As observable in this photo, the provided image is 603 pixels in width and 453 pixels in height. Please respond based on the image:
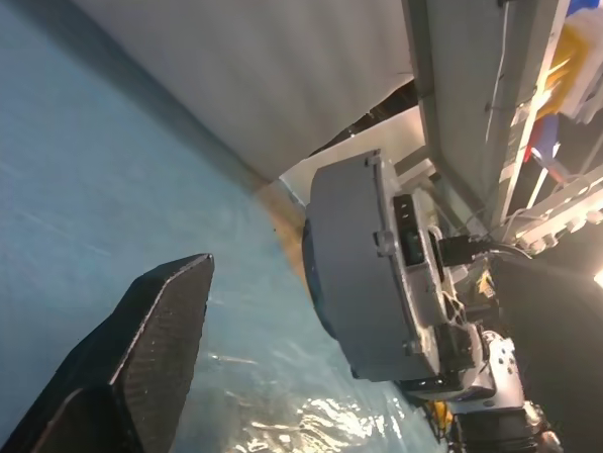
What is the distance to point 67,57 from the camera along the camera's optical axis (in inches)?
15.16

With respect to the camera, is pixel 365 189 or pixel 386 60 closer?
pixel 365 189

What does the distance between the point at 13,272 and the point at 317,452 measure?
0.292 m

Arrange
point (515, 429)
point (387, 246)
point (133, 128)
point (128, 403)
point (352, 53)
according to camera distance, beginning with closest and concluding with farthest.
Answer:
point (128, 403), point (387, 246), point (515, 429), point (133, 128), point (352, 53)

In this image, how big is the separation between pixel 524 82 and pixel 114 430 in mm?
550

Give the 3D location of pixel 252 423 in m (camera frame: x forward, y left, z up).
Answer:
(0.294, 0.037, -0.148)

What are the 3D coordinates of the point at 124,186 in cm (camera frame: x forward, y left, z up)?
(33.3, 14.8, 3.3)

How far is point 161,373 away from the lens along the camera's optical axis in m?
0.070

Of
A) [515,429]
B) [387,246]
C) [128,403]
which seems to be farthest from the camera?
[515,429]

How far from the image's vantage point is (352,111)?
0.768 m

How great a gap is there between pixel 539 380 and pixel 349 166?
0.283 ft

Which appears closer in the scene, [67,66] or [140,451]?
[140,451]

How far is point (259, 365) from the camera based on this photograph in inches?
14.09

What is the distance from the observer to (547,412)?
7.7 centimetres

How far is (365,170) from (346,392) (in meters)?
0.458

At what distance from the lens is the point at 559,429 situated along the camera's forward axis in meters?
0.074

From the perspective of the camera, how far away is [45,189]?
0.241 m

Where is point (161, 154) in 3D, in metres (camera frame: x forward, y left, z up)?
(0.451, 0.159, 0.082)

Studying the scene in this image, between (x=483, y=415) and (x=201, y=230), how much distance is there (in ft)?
1.031

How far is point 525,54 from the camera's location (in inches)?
16.62

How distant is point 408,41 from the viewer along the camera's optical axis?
687mm

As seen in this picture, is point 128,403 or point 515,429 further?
point 515,429

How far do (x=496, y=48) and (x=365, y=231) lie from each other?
411mm
